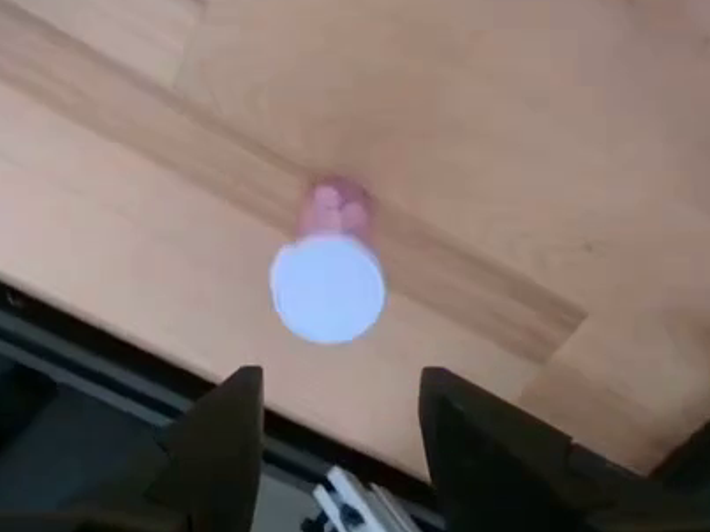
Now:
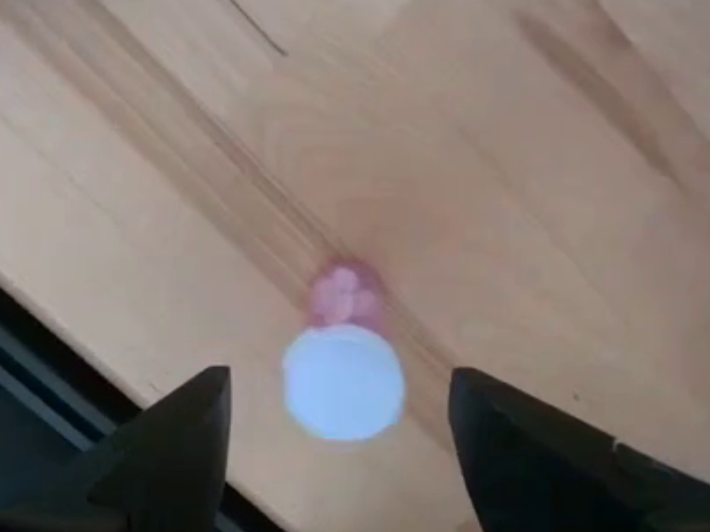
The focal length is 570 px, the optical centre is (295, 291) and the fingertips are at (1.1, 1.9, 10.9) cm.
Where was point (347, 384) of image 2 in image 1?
[329, 287]
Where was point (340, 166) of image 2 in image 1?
[292, 93]
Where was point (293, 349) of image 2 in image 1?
[274, 270]
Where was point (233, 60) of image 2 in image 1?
[162, 26]
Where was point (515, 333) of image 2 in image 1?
[510, 202]
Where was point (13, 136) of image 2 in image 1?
[2, 162]
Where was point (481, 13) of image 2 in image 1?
out of view
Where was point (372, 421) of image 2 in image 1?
[363, 315]
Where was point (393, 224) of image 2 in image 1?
[359, 133]
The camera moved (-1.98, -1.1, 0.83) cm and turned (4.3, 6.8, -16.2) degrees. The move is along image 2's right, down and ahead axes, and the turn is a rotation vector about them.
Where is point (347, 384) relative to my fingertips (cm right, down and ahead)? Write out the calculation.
Match in image 1: (329, 287)
Lens distortion: small
With the camera's turn undone = (329, 287) rotated by (-4.3, -6.8, 16.2) degrees = (256, 329)
Parallax in x = 256 - 347 = -91 px
Pixels from centre = 256 - 295 = -39 px
Depth = (focal length * move right - pixels from centre * move ahead) / parallax = (570 * (-1.98) - (-39) * 0.83) / (-91) = (-1128.6 - (-32.37)) / (-91) = -1096.23 / (-91) = 12.0 cm
Right of the camera = (x - centre x) * depth / focal length = (347 - 295) * 12.0 / 570 = 1.1 cm
Down from the camera = (y - centre y) * depth / focal length = (384 - 291) * 12.0 / 570 = 2.0 cm
From the fingertips = (right, down, depth) - fingertips = (1.1, 2.0, 12.0) - (1.1, 1.9, 10.9) = (0.0, 0.1, 1.1) cm
Is that point where the fingertips would close? maybe
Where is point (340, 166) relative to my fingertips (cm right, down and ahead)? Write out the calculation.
Match in image 1: (292, 93)
Lens distortion: small
With the camera's turn undone = (292, 93) rotated by (-4.3, -6.8, 16.2) degrees = (274, 136)
Parallax in x = 274 - 340 = -66 px
Pixels from centre = 274 - 295 = -21 px
Depth = (focal length * move right - pixels from centre * move ahead) / parallax = (570 * (-1.98) - (-21) * 0.83) / (-66) = (-1128.6 - (-17.43)) / (-66) = -1111.17 / (-66) = 16.8 cm
Right of the camera = (x - centre x) * depth / focal length = (340 - 295) * 16.8 / 570 = 1.3 cm
Down from the camera = (y - centre y) * depth / focal length = (166 - 291) * 16.8 / 570 = -3.7 cm
From the fingertips = (right, down, depth) - fingertips = (1.3, -3.7, 16.8) - (1.1, 1.9, 10.9) = (0.2, -5.6, 5.9) cm
Is that point where the fingertips would close? no
